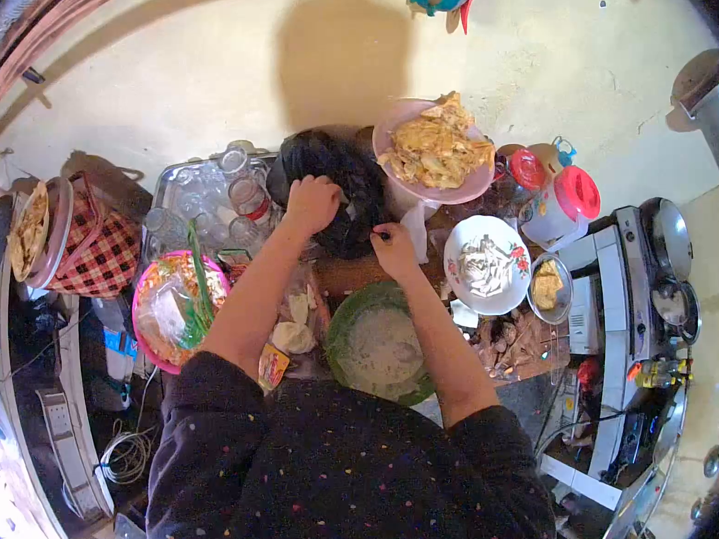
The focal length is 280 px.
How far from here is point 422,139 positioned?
16.30 inches

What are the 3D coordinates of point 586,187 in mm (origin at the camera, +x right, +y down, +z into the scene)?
(499, -178, 451)

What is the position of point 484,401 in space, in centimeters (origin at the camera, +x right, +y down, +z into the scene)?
(17.1, 17.7, 32.6)

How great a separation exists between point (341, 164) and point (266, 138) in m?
0.210

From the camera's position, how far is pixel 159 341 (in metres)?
0.458

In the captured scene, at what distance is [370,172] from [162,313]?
0.500 metres

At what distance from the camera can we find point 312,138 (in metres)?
0.543

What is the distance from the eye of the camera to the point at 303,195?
44.7 centimetres

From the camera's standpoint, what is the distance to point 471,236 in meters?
0.580

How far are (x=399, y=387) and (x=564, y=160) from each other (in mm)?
671

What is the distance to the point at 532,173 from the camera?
1.855 ft

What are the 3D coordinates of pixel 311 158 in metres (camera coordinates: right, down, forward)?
(-0.097, -0.227, 0.544)

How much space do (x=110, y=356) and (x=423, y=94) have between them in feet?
4.960

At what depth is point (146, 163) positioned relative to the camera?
0.602m

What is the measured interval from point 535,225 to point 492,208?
121 mm

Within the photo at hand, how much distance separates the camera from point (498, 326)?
59.9cm

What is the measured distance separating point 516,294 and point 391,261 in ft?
0.982

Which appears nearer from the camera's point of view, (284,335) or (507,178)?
(284,335)

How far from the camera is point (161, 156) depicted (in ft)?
1.932
